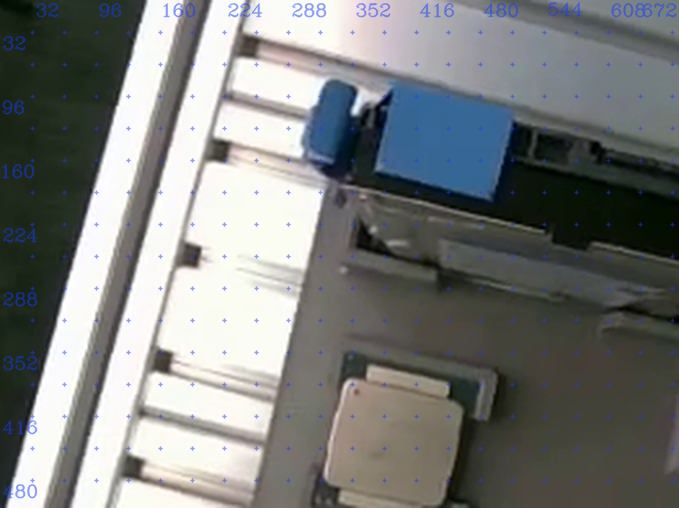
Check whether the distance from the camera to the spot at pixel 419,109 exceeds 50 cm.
no
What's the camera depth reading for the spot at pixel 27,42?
approximately 130.2 cm
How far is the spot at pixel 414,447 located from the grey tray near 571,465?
approximately 5.8 cm
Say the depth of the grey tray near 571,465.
approximately 35.1 cm
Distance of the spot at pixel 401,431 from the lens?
approximately 34.7 cm
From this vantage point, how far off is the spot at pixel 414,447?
approximately 34.6 cm
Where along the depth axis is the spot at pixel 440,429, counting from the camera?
approximately 34.5 cm
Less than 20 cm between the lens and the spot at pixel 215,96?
no
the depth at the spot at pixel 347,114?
approximately 21.4 cm
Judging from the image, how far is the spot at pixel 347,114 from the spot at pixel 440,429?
approximately 16.1 cm
